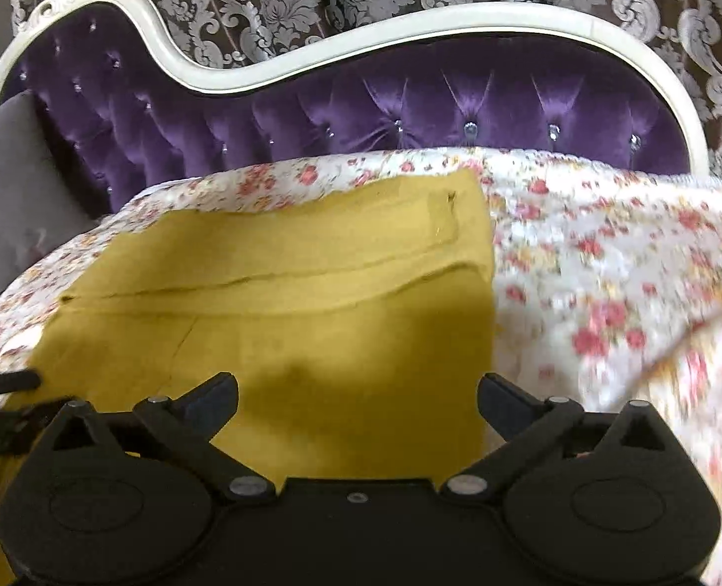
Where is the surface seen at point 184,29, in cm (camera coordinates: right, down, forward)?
(-29.5, -44.2, 45.2)

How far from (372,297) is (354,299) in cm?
1.1

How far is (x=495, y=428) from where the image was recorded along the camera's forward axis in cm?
10.8

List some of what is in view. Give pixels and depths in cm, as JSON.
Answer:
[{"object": "bedspread", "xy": [604, 274], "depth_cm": 21.7}]

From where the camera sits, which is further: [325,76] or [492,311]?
[325,76]

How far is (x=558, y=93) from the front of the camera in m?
0.314

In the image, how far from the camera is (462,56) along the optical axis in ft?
1.114

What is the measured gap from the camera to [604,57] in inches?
10.94

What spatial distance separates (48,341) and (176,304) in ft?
0.530

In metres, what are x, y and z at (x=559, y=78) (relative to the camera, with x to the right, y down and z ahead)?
(0.212, -0.230, 0.306)

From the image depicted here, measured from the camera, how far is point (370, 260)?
0.252 m

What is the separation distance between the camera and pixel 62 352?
0.243 metres

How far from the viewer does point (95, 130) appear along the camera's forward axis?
527mm

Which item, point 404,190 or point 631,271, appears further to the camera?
point 404,190

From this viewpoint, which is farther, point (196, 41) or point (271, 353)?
point (196, 41)

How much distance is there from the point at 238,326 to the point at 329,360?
7.4 centimetres

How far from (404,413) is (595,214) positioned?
10.08 inches

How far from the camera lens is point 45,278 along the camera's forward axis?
39.6 cm
